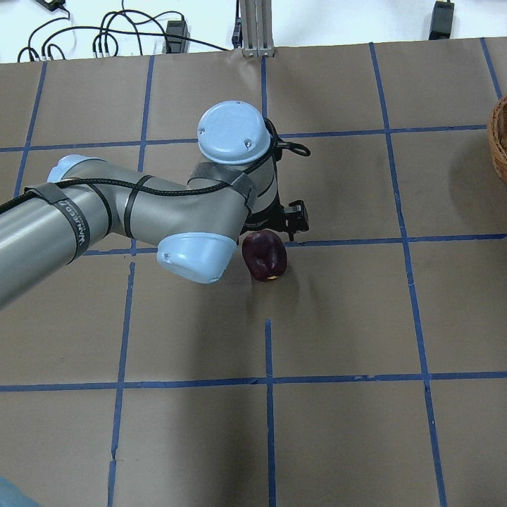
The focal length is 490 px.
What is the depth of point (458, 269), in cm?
84.5
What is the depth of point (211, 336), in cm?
82.3
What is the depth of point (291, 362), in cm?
79.5
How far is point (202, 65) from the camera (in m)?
1.069
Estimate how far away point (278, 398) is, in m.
0.772
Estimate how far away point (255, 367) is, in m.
0.796
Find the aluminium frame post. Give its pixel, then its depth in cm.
(258, 41), 103.0 cm
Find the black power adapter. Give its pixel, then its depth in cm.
(441, 27), 115.1 cm
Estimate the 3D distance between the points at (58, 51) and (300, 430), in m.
1.037
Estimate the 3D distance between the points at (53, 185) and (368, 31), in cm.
96.2
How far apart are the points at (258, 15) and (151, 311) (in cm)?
61.1
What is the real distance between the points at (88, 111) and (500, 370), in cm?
91.8
